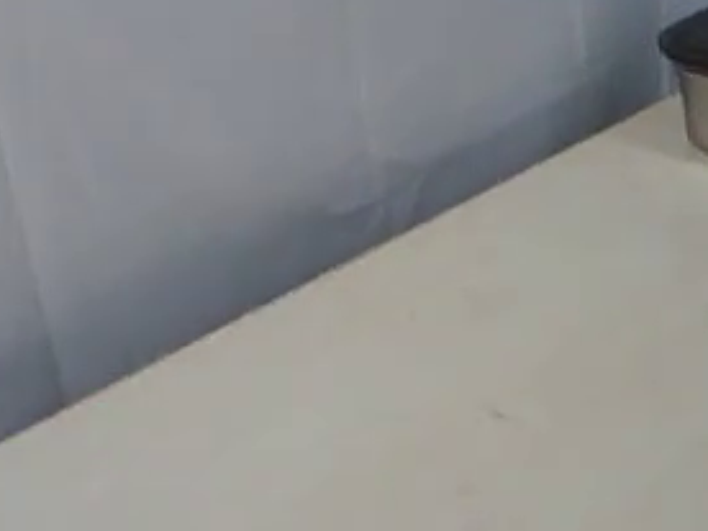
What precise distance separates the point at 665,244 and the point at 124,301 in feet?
1.09

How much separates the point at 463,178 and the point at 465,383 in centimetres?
26.1

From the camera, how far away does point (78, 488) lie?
0.63 m

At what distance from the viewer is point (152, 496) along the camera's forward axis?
0.62m

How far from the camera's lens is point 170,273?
2.525 ft

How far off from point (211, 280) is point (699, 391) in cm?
30.7

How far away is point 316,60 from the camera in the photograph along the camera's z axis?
0.78m

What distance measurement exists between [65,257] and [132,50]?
0.406 ft

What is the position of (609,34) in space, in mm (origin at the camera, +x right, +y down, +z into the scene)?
(195, -176, 949)

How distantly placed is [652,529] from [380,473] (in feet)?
0.43

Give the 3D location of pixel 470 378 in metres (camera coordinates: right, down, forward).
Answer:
(0.062, 0.060, 0.677)

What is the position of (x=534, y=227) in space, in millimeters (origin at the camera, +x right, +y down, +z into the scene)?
(118, -25, 822)

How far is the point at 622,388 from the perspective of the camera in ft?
2.15

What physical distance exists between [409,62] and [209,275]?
0.19 metres

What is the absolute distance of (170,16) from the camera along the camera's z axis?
700 mm

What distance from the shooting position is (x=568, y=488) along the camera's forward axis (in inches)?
23.29

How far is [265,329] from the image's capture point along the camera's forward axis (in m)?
0.75

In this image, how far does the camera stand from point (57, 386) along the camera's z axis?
74.6 cm
